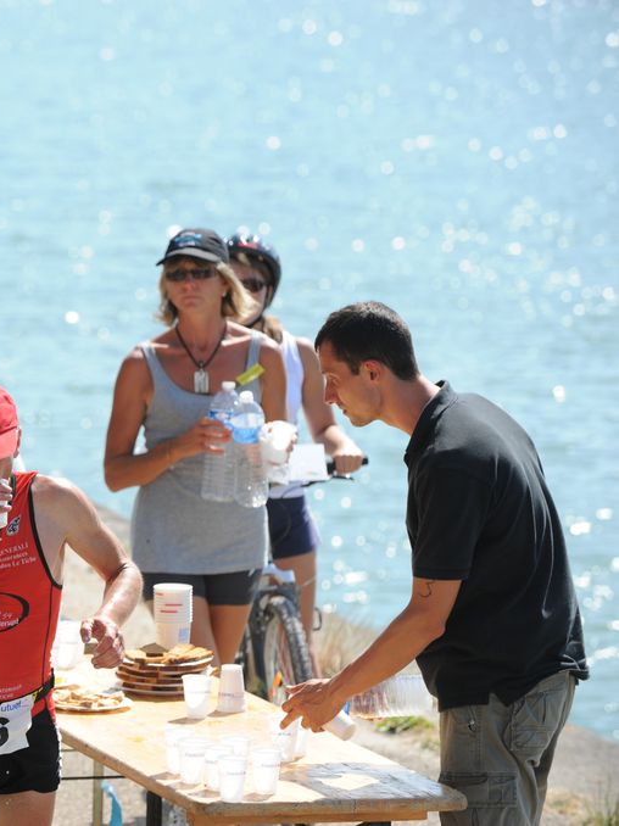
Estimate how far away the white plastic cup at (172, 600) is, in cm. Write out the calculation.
Endpoints: (152, 601), (192, 601)
Actual size ≈ 12.0 cm
Size in the image = 192 - 152 = 40 px
Focal length ≈ 3470 px
Depth = focal length * actual size / size in the image = 3470 * 12.0 / 40 = 1041.0 cm
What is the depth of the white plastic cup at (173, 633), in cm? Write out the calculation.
Endpoints: (155, 634), (190, 634)
Actual size ≈ 10.8 cm
Size in the image = 190 - 155 = 35 px
Depth = focal length * actual size / size in the image = 3470 * 10.8 / 35 = 1070.7 cm
